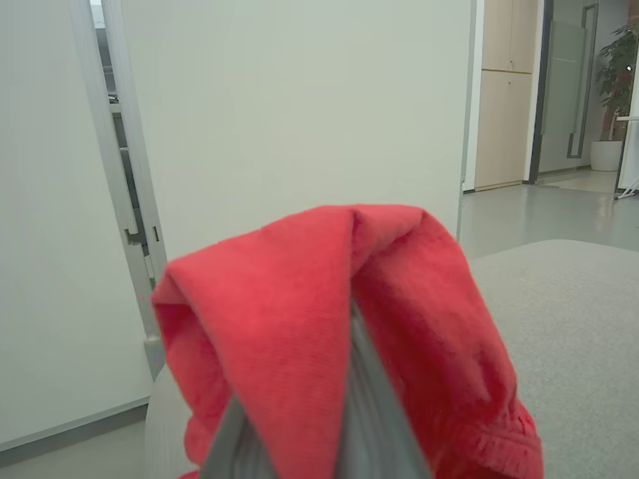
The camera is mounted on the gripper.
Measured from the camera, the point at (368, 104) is 35.2 in away.
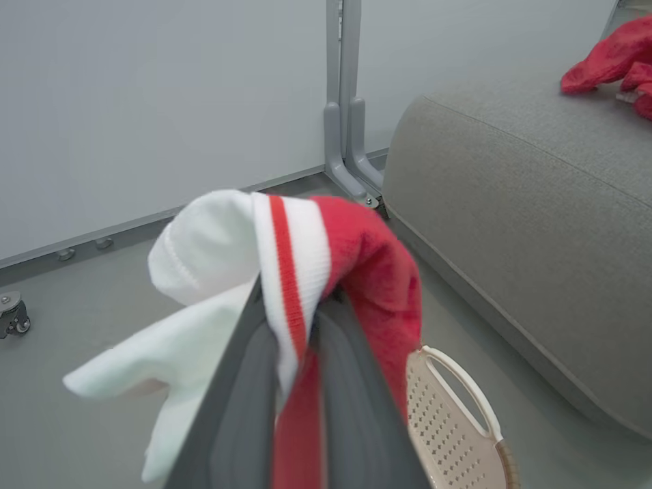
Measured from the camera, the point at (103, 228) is 26.9 in away.
